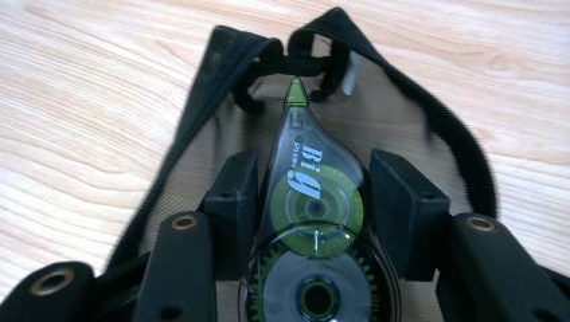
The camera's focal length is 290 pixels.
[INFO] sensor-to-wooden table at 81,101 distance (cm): 19
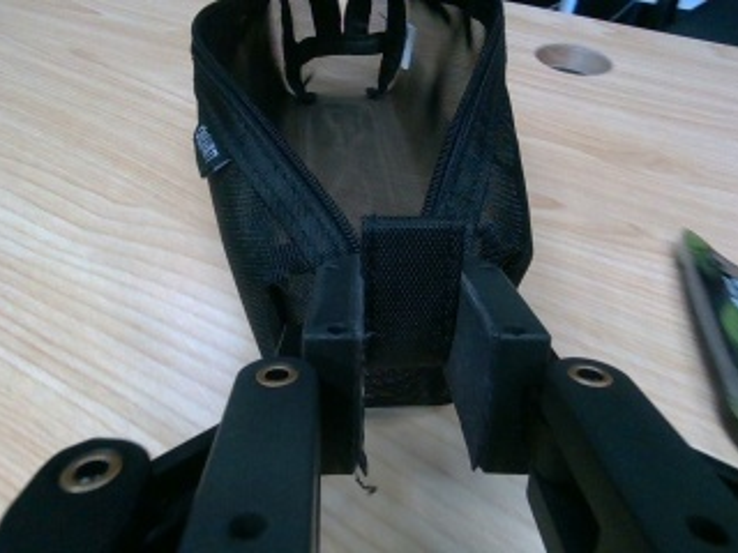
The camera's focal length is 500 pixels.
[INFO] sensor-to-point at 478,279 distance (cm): 9
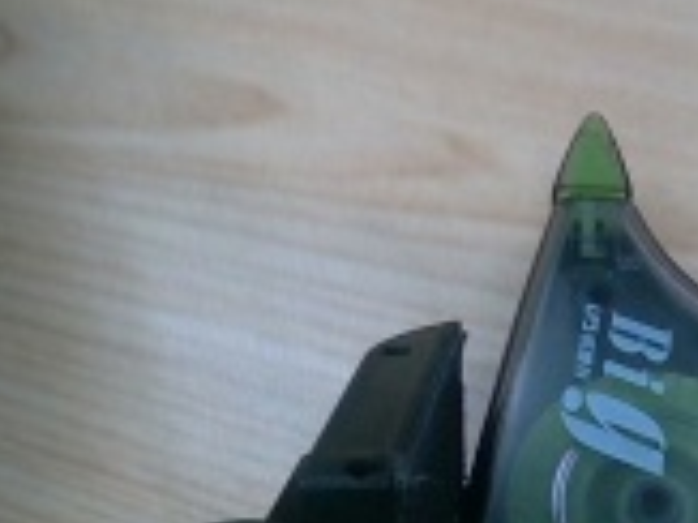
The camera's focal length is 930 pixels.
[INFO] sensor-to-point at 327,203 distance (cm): 15
